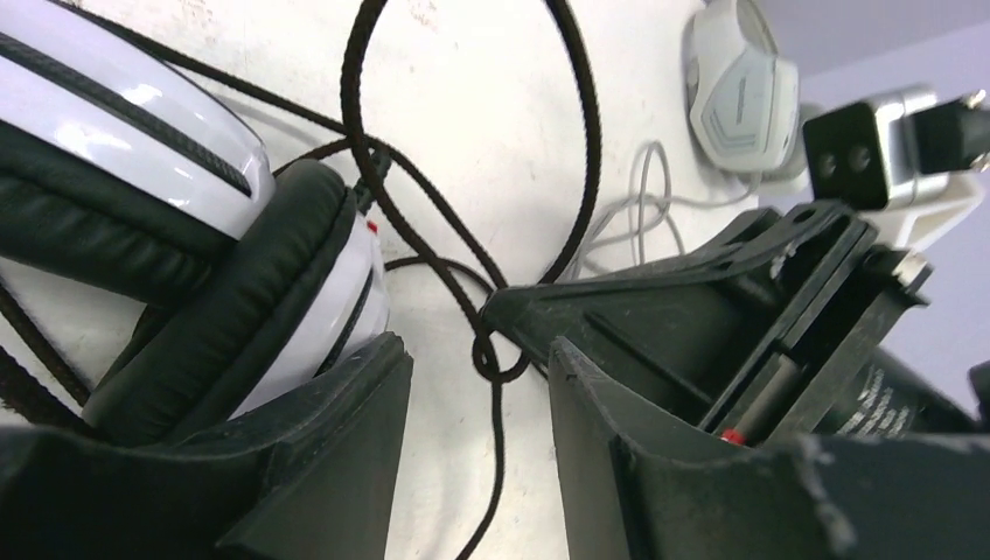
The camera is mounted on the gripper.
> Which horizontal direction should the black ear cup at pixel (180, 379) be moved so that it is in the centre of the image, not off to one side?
right
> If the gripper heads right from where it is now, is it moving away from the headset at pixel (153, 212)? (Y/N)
Y
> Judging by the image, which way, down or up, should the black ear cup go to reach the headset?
up
